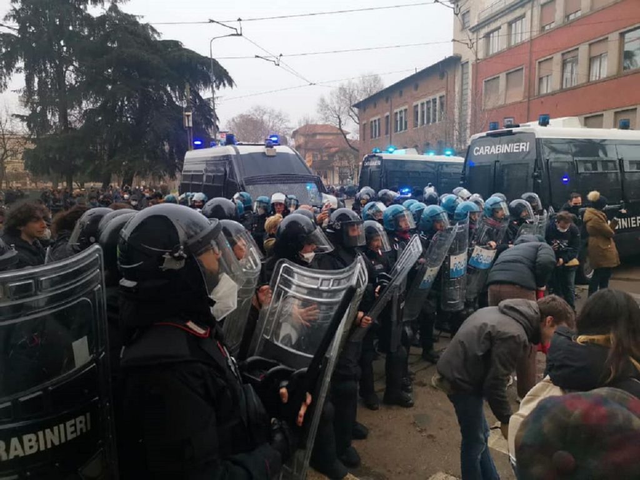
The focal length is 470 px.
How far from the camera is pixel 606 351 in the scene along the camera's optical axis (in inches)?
77.2

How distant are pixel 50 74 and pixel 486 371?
29.1 metres

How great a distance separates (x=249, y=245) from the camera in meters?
3.24

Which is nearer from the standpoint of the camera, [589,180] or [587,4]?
[589,180]

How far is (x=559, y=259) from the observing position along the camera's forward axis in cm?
668

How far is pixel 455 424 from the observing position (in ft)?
13.4

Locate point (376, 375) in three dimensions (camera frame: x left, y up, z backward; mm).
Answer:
(-616, -1474, -5121)

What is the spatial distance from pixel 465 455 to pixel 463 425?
7.6 inches

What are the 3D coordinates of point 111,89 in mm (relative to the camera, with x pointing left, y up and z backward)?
(11064, 8012, -24953)

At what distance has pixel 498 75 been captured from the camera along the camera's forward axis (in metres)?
28.9

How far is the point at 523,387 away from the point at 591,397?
225 cm

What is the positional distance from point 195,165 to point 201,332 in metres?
12.4

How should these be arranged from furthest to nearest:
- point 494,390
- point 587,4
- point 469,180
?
point 587,4 → point 469,180 → point 494,390

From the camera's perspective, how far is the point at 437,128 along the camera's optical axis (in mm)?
32344

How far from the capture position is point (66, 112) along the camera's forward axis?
25812 millimetres

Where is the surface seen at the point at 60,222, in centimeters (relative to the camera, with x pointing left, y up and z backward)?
(257, 18, -466)

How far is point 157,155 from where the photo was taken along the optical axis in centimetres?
2648

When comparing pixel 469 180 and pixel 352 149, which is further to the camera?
pixel 352 149

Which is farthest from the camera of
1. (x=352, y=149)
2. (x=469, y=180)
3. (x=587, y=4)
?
(x=352, y=149)

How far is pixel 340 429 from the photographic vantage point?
3.55 metres

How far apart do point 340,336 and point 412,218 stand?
3.88m

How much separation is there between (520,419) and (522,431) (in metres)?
1.21

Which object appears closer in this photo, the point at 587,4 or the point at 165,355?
the point at 165,355
